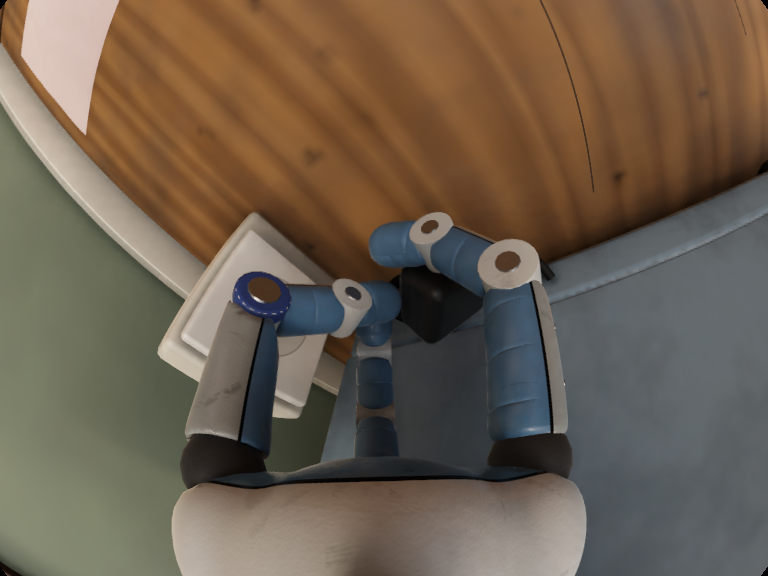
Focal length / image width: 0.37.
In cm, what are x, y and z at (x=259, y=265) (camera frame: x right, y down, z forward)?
(-7.7, -1.4, 16.5)

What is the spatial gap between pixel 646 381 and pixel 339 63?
203mm

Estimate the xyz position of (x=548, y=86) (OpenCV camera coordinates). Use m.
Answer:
(0.078, -0.096, 0.096)

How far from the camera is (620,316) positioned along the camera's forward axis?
108 millimetres

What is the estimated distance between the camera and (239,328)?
6.5 centimetres

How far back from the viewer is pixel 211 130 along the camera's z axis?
0.141 meters

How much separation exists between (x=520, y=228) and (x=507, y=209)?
0.056 feet

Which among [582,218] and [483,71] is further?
[582,218]

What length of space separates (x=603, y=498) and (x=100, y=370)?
34.3cm

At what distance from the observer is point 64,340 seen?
0.426ft

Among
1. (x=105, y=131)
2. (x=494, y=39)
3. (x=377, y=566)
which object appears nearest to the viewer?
(x=377, y=566)

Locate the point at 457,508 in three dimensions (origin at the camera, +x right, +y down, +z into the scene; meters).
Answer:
(0.008, 0.024, 0.024)

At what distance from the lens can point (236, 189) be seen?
0.576ft

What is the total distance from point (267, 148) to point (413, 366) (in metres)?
0.167

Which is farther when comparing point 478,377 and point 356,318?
point 478,377

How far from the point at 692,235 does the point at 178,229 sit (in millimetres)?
388

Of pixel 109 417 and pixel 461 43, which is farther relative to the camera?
pixel 109 417

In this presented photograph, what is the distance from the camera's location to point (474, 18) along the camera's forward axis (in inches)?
3.18

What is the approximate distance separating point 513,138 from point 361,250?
125mm

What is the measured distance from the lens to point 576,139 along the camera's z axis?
11.1cm

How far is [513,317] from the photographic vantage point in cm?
6.1

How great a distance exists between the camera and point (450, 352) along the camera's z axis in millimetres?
171

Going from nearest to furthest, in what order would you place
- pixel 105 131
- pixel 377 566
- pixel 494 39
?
pixel 377 566 → pixel 494 39 → pixel 105 131
